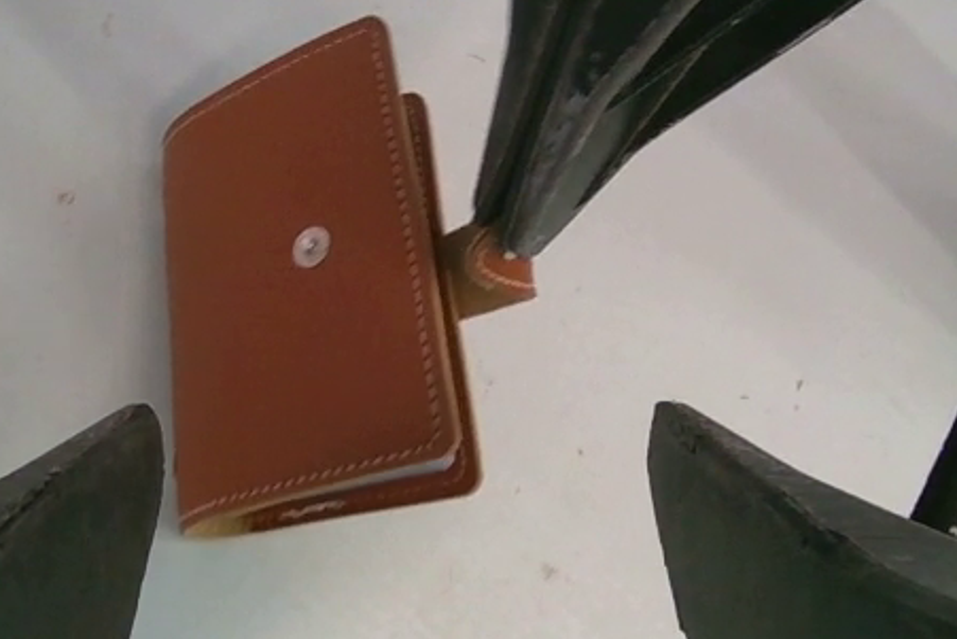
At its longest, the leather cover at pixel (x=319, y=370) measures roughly 11 cm.
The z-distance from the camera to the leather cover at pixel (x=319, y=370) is 19 cm.
